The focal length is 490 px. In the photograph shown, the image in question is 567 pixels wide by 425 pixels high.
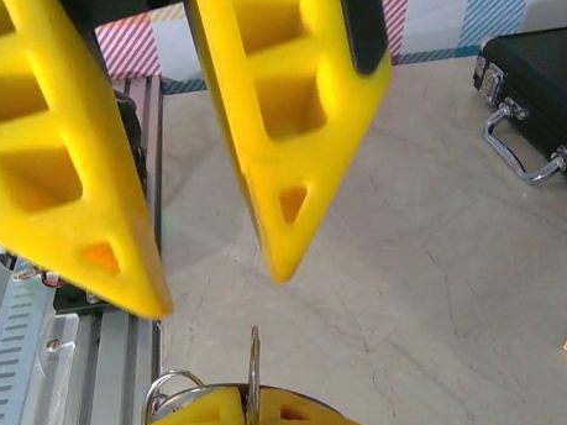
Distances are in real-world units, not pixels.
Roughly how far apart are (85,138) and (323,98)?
3.6 centimetres

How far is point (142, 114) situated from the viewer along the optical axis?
0.61 m

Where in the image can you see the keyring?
[253, 366]

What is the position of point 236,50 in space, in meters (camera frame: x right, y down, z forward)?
(-0.007, -0.023, 0.069)

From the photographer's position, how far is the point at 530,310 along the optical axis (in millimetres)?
376

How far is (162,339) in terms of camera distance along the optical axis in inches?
14.22

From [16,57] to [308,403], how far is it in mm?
71

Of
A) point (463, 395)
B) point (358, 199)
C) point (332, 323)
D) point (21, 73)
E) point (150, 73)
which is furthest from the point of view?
point (150, 73)

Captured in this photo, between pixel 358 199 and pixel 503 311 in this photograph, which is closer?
pixel 503 311

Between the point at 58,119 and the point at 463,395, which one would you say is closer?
the point at 58,119

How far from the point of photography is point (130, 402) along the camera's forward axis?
1.059 feet

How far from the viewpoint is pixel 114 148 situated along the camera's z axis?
83 millimetres

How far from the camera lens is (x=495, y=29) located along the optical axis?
0.75 metres

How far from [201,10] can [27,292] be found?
401mm

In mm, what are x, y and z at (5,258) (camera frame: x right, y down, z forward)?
(-256, 42, 425)

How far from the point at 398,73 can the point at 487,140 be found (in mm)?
180

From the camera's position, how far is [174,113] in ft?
2.01

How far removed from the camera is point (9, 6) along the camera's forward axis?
63mm
